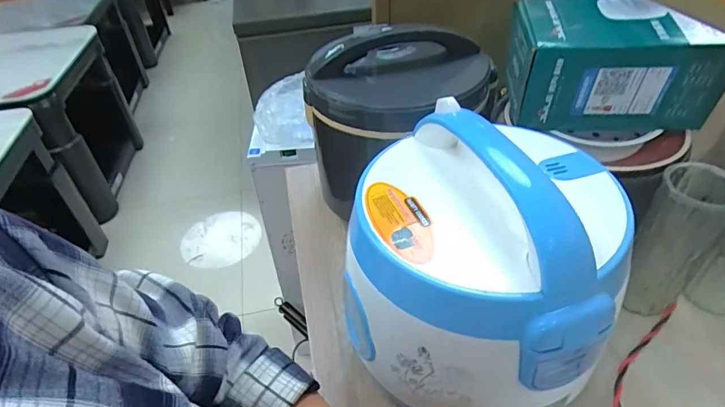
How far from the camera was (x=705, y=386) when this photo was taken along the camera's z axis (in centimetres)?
51.5

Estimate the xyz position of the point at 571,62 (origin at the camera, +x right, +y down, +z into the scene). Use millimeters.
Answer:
(229, -155, 504)

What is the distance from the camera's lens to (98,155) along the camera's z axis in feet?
7.435

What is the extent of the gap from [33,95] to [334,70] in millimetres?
1642

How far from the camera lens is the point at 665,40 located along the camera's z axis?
0.491m

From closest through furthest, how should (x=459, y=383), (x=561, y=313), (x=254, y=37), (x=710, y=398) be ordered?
(x=561, y=313)
(x=459, y=383)
(x=710, y=398)
(x=254, y=37)

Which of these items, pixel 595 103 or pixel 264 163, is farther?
pixel 264 163

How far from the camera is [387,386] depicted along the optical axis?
0.461 m

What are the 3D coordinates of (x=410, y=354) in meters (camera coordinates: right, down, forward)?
(0.043, 0.136, 0.401)

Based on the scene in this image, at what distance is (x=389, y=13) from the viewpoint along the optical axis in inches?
30.50

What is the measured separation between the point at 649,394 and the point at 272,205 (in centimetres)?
84.0

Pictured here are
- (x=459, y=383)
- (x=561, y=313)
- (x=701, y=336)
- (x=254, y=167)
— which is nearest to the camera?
(x=561, y=313)

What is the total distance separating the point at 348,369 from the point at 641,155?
0.469 metres

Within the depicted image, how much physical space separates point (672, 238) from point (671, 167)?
8.1 cm

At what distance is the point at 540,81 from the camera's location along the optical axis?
0.532 metres

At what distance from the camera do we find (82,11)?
7.527 ft

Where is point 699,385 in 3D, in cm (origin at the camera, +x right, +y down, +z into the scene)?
(38.5, 20.8, 51.6)

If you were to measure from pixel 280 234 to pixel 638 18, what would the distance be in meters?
0.897

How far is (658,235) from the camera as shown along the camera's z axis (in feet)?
1.717

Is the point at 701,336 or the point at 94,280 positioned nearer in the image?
the point at 94,280

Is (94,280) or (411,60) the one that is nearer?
(94,280)

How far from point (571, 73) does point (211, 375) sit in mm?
482

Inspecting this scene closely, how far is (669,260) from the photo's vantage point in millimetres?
535
